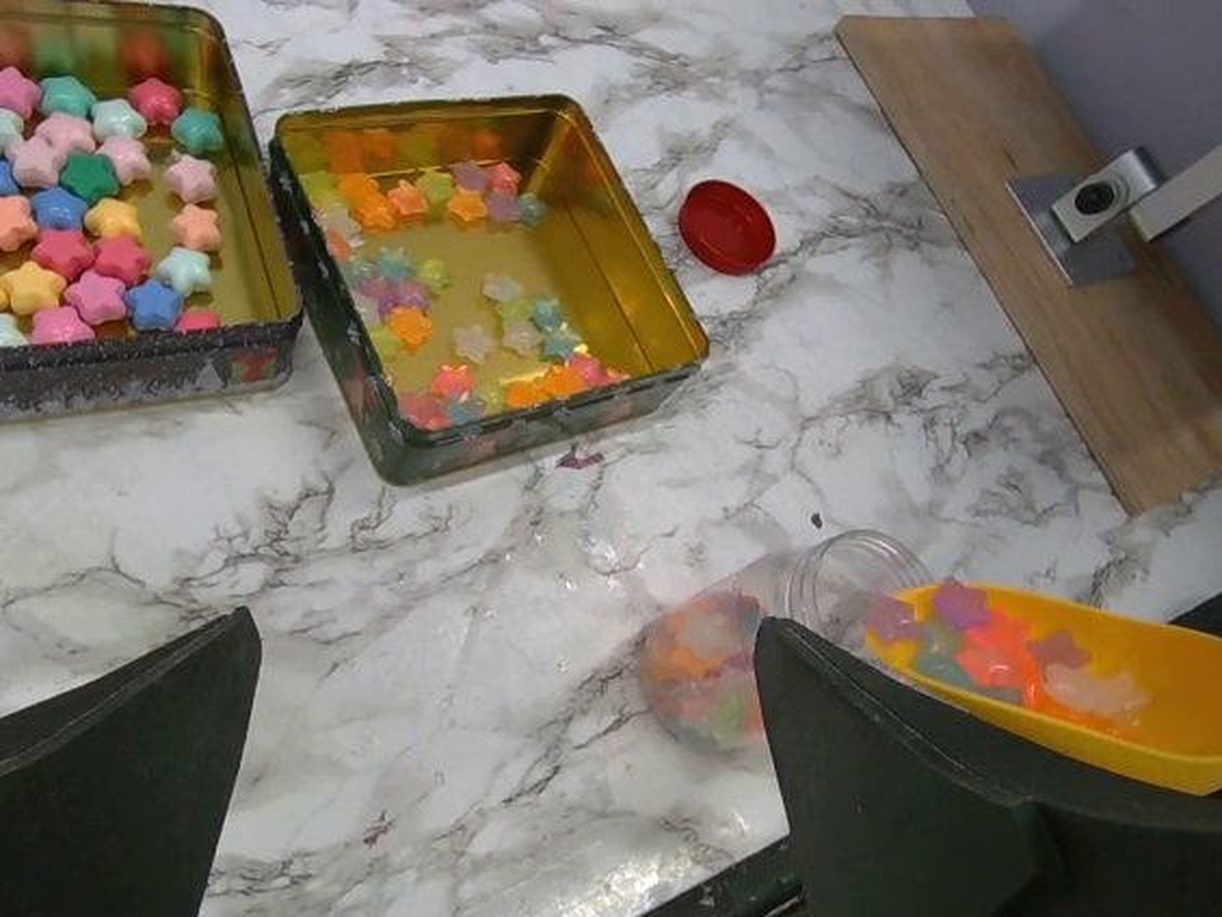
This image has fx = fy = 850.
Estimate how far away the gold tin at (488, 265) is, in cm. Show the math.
True size ≈ 18.1 cm
Edge pixels: (440, 103), (542, 442)
Size in the image = √((542 - 440)² + (442 - 103)²) = 354 px
Distance from the camera = focal length · true size / size in the image = 850 · 18.1 / 354 = 43.5 cm
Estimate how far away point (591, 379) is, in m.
0.445
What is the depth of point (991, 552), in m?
0.523
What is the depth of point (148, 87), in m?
0.403
